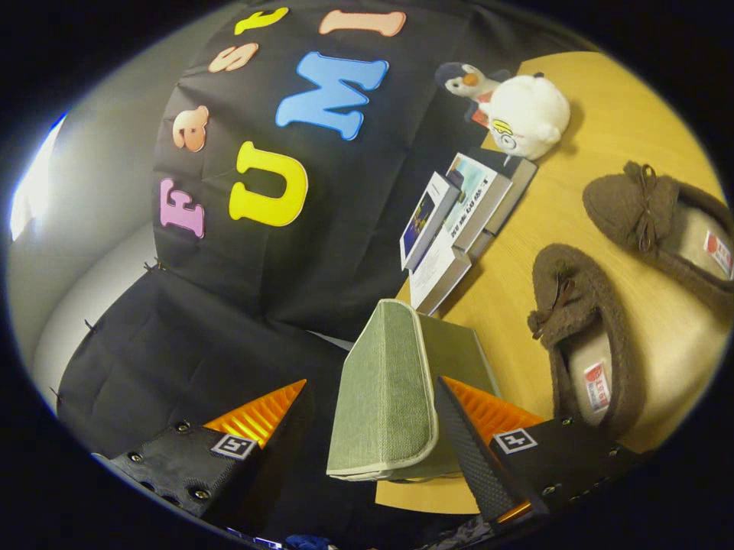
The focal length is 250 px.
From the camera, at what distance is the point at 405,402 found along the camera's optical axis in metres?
0.200

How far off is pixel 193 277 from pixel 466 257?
125.5cm

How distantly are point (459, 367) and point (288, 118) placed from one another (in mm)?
891

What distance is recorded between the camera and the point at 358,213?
831 mm

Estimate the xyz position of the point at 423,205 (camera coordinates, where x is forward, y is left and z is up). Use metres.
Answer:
(0.577, -0.137, 0.193)

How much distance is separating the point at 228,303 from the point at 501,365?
1150 millimetres

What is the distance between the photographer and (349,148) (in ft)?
2.296

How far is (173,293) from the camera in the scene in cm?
95.0

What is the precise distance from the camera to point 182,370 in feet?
2.285

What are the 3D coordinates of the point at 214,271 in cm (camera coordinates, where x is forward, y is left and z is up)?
(103.2, 72.0, 2.6)

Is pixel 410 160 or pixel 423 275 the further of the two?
pixel 410 160

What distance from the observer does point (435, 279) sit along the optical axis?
442 millimetres

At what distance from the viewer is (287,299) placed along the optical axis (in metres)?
1.084

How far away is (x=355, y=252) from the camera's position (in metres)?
0.917

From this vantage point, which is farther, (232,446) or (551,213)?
(551,213)

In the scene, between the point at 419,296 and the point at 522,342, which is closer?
the point at 522,342

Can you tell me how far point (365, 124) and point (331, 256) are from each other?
0.553 m

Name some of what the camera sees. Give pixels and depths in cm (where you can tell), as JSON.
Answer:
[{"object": "wooden tabletop", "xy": [612, 99]}, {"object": "grey-green fabric storage box", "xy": [384, 389], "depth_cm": 21.3}]
